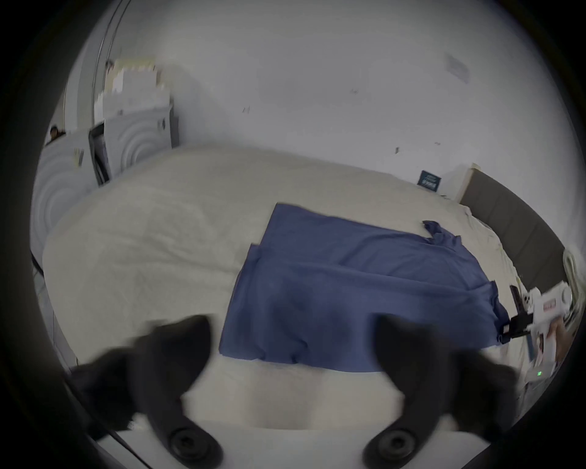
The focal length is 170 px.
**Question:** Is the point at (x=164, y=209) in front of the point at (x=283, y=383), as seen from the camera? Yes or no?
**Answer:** No

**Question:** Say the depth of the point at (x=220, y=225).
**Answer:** 13.2 in

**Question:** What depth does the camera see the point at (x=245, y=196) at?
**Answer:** 17.1 in

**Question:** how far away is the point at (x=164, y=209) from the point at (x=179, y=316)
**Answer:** 11.7 in

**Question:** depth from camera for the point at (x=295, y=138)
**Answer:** 38.1 in

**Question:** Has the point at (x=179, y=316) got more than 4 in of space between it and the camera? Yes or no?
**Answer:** Yes

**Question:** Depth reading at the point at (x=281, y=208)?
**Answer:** 15.9 in

